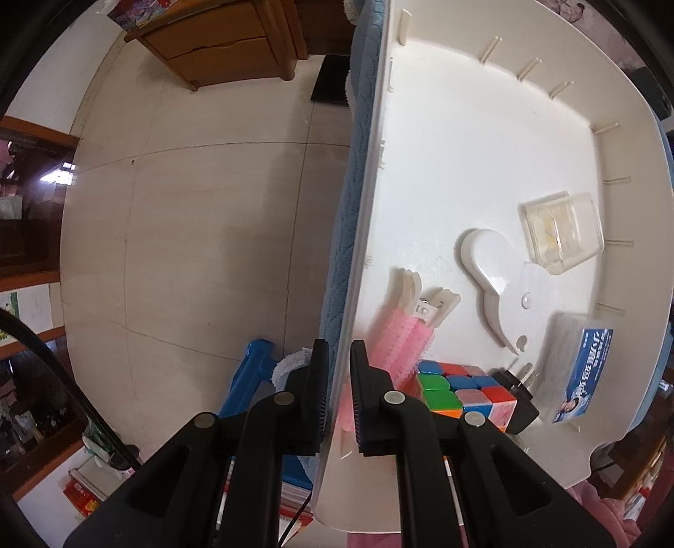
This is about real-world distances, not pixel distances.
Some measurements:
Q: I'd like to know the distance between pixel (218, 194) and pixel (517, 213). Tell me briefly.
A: Best guess: 101.9 cm.
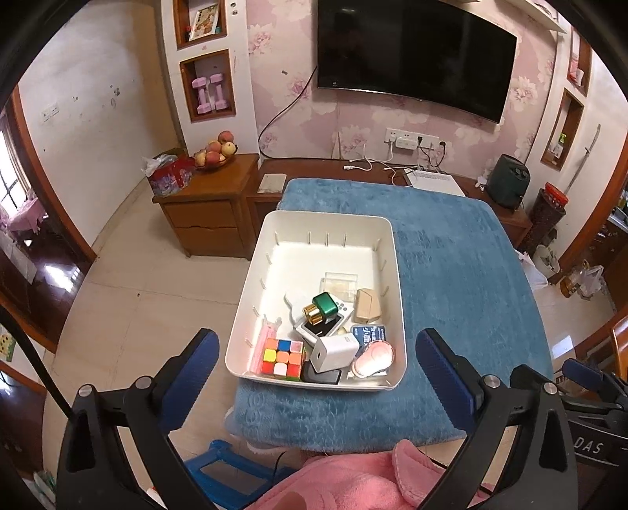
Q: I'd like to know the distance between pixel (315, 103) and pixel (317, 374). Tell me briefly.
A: Best guess: 128.9 cm.
